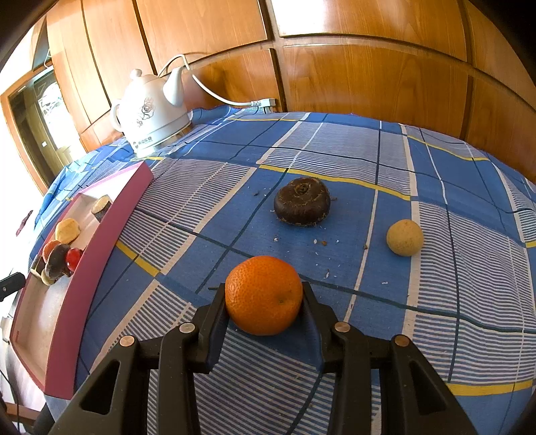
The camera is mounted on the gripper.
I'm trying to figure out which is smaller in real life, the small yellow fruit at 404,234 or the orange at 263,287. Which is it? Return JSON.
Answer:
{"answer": "small yellow fruit"}
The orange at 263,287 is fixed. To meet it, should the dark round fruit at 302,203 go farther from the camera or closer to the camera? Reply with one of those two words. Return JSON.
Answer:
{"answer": "closer"}
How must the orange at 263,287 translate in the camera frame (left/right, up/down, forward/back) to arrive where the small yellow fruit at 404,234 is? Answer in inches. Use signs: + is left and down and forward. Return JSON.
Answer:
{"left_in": -3.7, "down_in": -0.9, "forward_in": 0.9}
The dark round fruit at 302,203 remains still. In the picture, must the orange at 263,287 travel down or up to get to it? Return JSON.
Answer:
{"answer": "up"}
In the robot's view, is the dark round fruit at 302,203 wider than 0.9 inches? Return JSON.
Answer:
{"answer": true}
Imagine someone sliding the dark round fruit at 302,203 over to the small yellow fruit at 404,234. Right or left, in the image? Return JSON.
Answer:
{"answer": "right"}
